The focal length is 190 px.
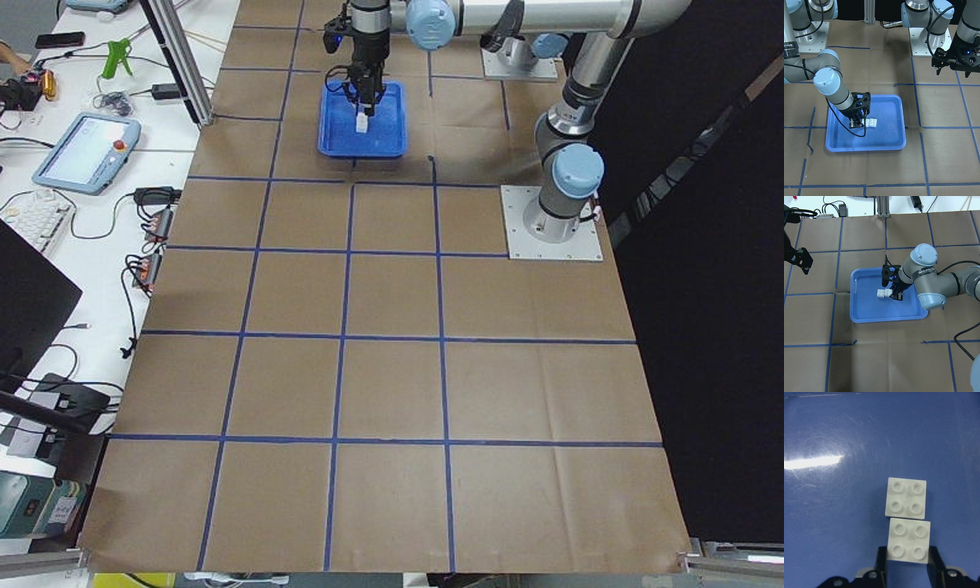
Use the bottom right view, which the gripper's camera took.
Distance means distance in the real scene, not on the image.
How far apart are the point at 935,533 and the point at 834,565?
0.092 m

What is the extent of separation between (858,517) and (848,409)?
0.358ft

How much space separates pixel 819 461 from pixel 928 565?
0.134 meters

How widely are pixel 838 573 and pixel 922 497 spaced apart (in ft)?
0.317

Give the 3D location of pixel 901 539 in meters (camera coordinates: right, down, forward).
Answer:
(0.015, 0.039, 0.148)

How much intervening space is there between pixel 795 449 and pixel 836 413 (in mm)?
53

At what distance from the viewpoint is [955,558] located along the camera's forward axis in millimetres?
162

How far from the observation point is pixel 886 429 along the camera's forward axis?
0.615 ft

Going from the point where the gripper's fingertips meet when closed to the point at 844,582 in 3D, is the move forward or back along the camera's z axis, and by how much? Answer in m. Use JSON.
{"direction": "back", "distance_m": 0.053}

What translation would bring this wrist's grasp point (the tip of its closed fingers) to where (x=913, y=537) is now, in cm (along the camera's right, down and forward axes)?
(0.4, -2.0, -1.2)

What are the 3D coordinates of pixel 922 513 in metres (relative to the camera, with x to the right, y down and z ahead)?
(0.033, 0.019, 0.151)

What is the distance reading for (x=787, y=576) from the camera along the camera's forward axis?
6.49 inches

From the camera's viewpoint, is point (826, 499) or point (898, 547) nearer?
point (898, 547)

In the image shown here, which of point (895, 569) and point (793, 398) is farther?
point (793, 398)

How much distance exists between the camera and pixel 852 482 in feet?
0.586

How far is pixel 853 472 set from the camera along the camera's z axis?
0.180m

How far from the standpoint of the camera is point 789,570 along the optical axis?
0.166m

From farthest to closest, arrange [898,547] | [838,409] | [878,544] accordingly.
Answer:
[838,409], [878,544], [898,547]

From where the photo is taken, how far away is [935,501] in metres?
0.173

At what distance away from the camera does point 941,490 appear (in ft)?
0.572

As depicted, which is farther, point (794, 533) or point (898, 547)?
point (794, 533)

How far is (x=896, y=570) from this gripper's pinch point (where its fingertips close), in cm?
1.5

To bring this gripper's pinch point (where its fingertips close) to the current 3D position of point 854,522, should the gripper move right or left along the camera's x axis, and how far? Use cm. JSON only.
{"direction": "left", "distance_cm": 4.6}

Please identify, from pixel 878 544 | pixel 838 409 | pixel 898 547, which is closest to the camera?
pixel 898 547

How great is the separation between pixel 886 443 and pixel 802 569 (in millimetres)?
135

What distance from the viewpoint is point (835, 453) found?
7.26 inches

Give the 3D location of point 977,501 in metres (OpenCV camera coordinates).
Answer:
(0.088, 0.011, 0.171)
